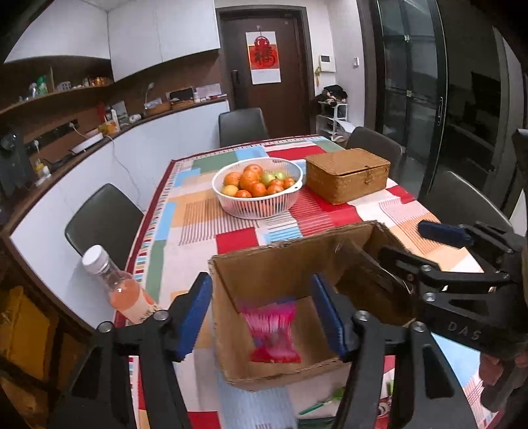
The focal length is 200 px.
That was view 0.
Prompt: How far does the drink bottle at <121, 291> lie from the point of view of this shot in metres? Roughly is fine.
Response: 0.2 metres

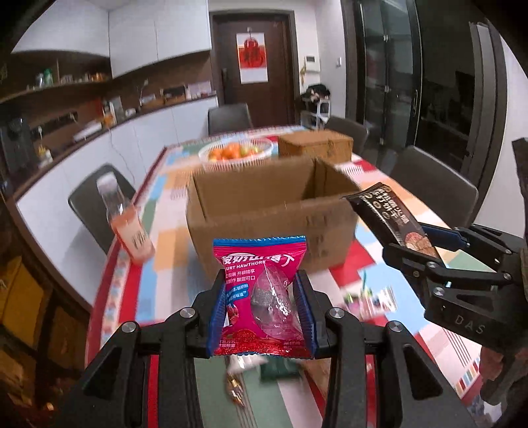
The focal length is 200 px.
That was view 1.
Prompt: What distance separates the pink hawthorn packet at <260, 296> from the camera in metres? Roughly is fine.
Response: 0.1 metres

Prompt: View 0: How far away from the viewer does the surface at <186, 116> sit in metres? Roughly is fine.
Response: 1.6 metres

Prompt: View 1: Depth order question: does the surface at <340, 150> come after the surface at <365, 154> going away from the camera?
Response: No

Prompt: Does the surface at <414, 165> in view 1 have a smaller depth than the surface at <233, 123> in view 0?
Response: Yes

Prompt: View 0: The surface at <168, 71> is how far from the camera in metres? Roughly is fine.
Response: 1.5 metres

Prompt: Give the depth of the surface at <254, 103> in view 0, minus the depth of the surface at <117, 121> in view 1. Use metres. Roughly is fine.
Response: 0.8 metres

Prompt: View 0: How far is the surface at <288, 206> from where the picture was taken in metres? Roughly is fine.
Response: 0.5 metres

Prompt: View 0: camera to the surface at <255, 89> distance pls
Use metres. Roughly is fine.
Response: 2.0 metres

